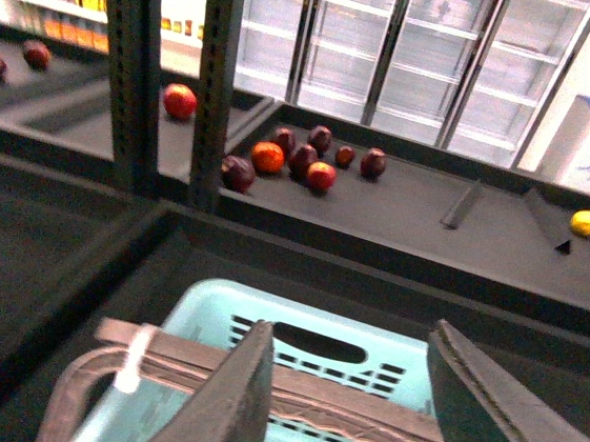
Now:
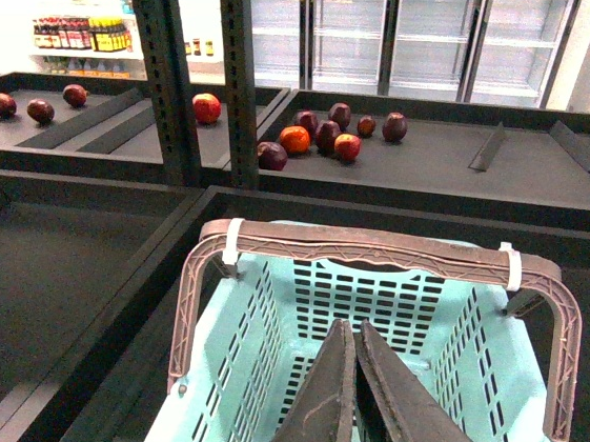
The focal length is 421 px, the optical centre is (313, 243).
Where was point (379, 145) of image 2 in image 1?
[354, 179]
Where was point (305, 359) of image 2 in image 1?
hidden
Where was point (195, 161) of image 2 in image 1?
[150, 165]
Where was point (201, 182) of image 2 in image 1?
[154, 190]
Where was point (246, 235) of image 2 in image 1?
[155, 355]
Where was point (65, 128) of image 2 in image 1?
[14, 92]
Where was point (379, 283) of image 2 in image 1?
[324, 370]
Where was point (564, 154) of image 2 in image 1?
[533, 224]
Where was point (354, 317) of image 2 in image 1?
hidden
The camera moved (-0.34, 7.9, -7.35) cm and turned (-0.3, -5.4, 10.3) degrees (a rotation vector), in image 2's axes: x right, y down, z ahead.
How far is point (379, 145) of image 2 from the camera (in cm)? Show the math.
In image 1: (354, 179)
Lens distortion: small
With the camera's turn undone = (354, 179) rotated by (0.3, 5.4, -10.3) degrees = (382, 166)
Shift in y = 166 − 145 = 21 px
Pixels from centre = 166 − 243 = -77 px
Depth = (focal length × move down − pixels from centre × move ahead) / shift = (421 × 7.9 − (-77) × (-7.35)) / 21 = (3325.9 − 565.95) / 21 = 2759.95 / 21 = 131.4 cm
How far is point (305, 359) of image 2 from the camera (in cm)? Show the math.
In image 1: hidden, so can't triangulate
Depth ≈ 58.9 cm
